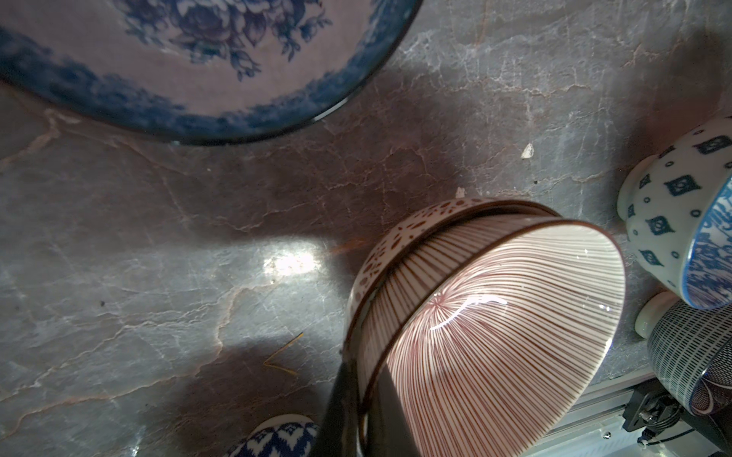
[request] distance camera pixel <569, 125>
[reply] 157 mm
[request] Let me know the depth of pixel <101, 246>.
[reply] 113 mm
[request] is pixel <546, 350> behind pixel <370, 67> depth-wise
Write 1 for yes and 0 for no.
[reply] 1
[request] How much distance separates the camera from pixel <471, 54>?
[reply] 127 mm
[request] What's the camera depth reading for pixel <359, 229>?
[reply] 143 mm
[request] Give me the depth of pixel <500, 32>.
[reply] 127 mm
